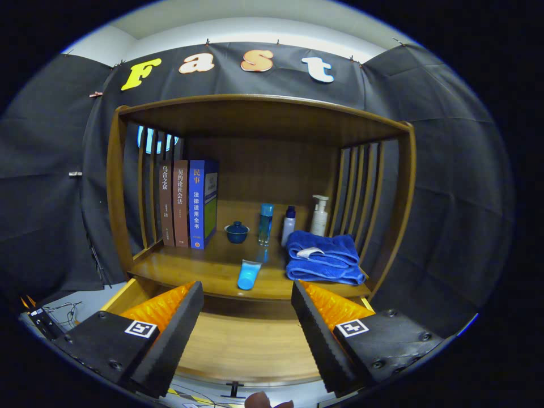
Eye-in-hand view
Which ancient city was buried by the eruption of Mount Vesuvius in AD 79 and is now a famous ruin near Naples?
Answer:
Pompeii
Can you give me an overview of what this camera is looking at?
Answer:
A wooden shelf unit with slatted sides stands in front of dark curtains, holding upright books, a few bottles and other small items. Colourful letters hang along the curtain above it. Two dark gripper fingers with orange parts and square black-and-white markers reach in from the bottom of the view.
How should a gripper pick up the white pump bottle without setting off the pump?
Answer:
Grip it around the body with light, even pressure, keep it upright, and avoid pressing down on the pump head.
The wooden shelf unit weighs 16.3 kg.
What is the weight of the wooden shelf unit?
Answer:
The wooden shelf unit weighs 16.3 kg.
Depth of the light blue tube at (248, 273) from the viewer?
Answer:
Approximately 0.329m.
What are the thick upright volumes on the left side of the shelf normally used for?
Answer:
They are books, which are normally used for reading and looking up information.
